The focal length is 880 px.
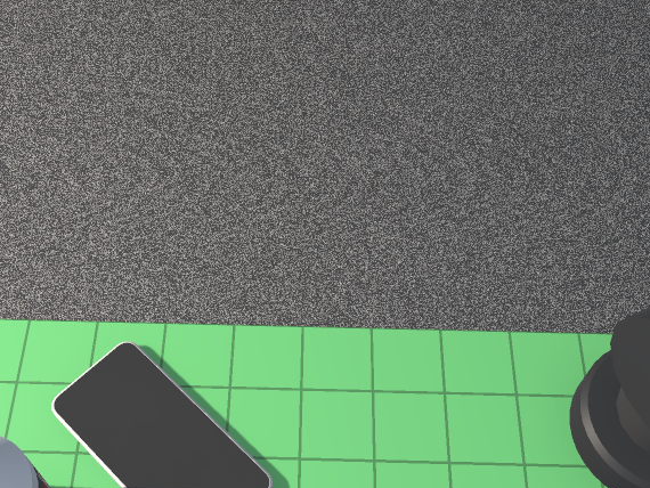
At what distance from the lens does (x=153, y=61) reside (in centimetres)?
169.6

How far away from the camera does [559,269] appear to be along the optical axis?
147.2cm

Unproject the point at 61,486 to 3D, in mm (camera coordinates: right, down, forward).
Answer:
(-179, 164, 588)

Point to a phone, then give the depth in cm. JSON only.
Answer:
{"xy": [163, 449], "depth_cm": 59.6}

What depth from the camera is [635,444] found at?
0.58 metres

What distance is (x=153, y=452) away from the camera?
59.5 centimetres

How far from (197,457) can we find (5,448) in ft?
0.47

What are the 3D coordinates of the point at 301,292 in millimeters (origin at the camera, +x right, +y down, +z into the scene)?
(-38, 79, 1434)

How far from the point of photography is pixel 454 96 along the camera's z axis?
1.67 m

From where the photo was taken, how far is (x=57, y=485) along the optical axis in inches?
23.16

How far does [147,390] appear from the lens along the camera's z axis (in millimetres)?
618

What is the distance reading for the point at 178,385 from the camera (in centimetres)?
62.2
